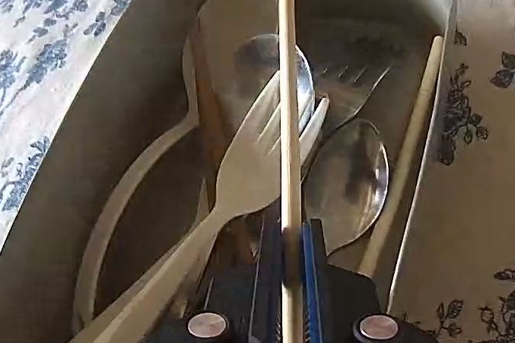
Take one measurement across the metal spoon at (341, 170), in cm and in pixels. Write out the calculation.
Real size: about 3.3 cm
Opposite edges: (323, 143), (375, 222)
Size in the image = sqrt((375 - 323)^2 + (222 - 143)^2) = 95 px
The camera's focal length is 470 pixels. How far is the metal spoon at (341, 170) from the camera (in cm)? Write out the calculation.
Depth = focal length * real size / size in the image = 470 * 3.3 / 95 = 16.3 cm
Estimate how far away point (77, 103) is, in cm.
15.6
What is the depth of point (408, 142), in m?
0.167
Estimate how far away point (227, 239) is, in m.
0.155
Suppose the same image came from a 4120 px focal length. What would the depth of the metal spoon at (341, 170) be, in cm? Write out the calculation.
Depth = focal length * real size / size in the image = 4120 * 3.3 / 95 = 143.1 cm
